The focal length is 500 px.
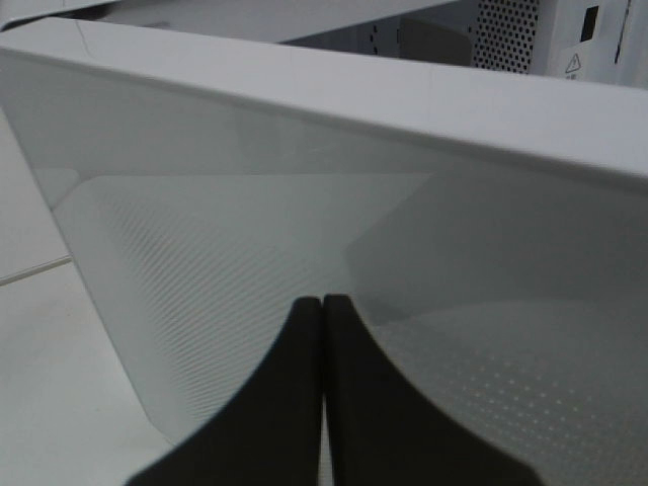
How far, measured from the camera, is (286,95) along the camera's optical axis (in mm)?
112

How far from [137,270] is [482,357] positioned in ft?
0.47

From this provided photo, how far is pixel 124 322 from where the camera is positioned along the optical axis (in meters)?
0.25

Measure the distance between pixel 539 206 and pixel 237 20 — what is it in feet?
0.56

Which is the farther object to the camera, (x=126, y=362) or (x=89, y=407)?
(x=89, y=407)

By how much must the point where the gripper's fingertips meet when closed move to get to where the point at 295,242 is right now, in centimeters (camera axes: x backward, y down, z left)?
(-1.3, -2.6, 0.7)

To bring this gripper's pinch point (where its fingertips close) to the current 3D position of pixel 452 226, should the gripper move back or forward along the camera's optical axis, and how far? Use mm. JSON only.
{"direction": "back", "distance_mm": 19}

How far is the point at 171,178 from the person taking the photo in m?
0.15

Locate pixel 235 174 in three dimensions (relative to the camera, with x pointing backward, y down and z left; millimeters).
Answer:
(-132, -12, 23)

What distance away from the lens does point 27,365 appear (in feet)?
1.30

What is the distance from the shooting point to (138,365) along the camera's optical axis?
271mm

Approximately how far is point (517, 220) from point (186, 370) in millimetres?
186

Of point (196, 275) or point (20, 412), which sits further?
point (20, 412)

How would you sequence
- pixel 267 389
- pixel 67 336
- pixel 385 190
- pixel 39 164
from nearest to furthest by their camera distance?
pixel 267 389 → pixel 385 190 → pixel 39 164 → pixel 67 336

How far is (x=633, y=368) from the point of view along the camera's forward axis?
0.09 m

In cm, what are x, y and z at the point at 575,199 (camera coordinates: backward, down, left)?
(-8.4, -0.3, -4.2)

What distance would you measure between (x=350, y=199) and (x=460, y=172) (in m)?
0.03

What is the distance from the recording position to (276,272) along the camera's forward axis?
0.15 m

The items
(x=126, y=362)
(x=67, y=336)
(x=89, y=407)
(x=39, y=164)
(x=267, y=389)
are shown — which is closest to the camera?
(x=267, y=389)

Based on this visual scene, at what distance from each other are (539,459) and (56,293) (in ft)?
1.50

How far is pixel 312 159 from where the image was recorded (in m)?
0.11

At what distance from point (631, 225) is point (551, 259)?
0.01m

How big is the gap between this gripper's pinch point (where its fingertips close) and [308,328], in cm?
2.4

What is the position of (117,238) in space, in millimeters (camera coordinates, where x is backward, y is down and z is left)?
(-197, 7, 80)

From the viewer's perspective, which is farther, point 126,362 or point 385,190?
point 126,362

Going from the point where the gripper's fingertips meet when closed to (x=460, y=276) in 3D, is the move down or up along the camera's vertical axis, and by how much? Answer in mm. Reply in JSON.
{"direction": "up", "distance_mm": 20}

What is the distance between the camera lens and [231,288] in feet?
0.55
